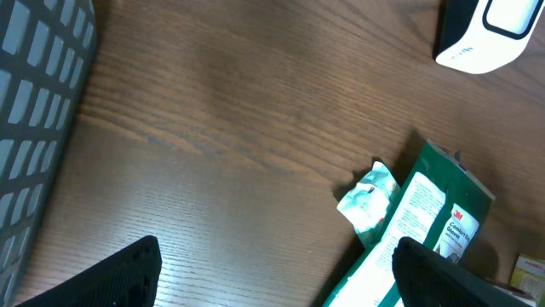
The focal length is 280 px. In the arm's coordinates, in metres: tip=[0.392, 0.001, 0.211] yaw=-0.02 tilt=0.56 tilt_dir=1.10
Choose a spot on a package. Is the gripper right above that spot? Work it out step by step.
Package: at (438, 212)
Where the gripper would land: (219, 190)
Offset right in the picture ≈ 0.252 m
Offset up in the picture ≈ -0.026 m
Picture right, in the arm's axes = (cos(yaw), sin(yaw)) = (cos(-0.02), sin(-0.02)) = (1.000, -0.020)
Picture up, in the arm's axes = (-sin(yaw), cos(yaw)) = (0.020, 1.000)
Move = offset right * picture right + offset up * picture up = 0.252 * (1.000, -0.020) + (-0.026) * (0.020, 1.000) = (0.251, -0.031) m
New position = tip + move = (0.392, 0.001) + (0.251, -0.031) = (0.643, -0.030) m
Length of the move = sqrt(0.251^2 + (-0.031)^2) = 0.253 m
Lined up (within 0.02 m)? 0.253 >= 0.02, so no
